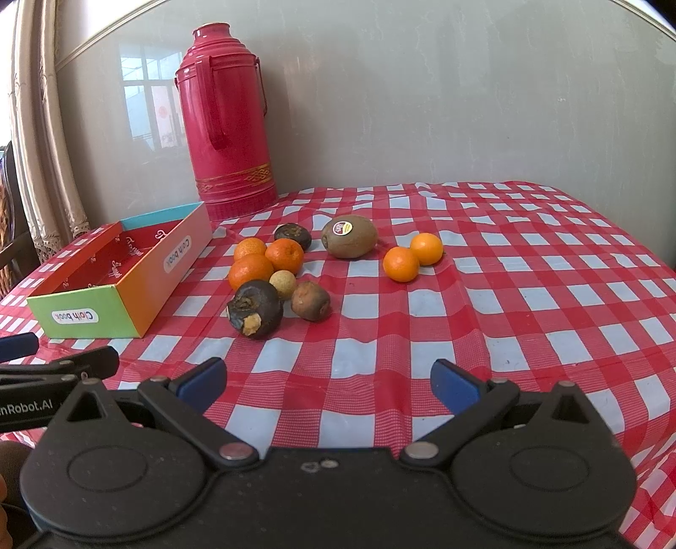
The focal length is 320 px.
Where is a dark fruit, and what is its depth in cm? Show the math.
Position in the image: (255, 308)
Endpoints: (236, 329), (276, 290)
Apparent size = sqrt((276 - 236)**2 + (329 - 290)**2) = 56 px
Physical size ~ 4.3 cm
Distance from the camera = focal length * physical size / apparent size = 320 * 4.3 / 56 = 24.6 cm
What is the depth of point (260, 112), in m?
0.474
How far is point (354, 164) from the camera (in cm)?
58.6
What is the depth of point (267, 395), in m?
0.183
